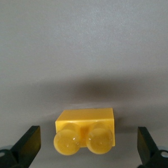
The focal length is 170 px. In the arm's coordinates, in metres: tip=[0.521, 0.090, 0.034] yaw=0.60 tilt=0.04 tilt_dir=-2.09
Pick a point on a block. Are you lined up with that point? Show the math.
Block: at (85, 136)
Spot straight below the gripper: (89, 130)
Error right in the image ≈ -0.004 m
Error up in the image ≈ -0.004 m
Image right, in the arm's axes = (cos(yaw), sin(yaw)) = (cos(0.60), sin(0.60)) = (0.825, 0.565)
Image up, in the arm's axes = (-sin(yaw), cos(yaw)) = (-0.565, 0.825)
Move = error right * image right + error up * image up = -0.004 * (0.825, 0.565) + (-0.004) * (-0.565, 0.825) = (-0.001, -0.006) m
Goal = tip + move = (0.521, 0.090) + (-0.001, -0.006) = (0.520, 0.084) m
Length of the move = sqrt((-0.001)^2 + (-0.006)^2) = 0.006 m
Lined up (within 0.02 m)? 0.006 < 0.02, so yes
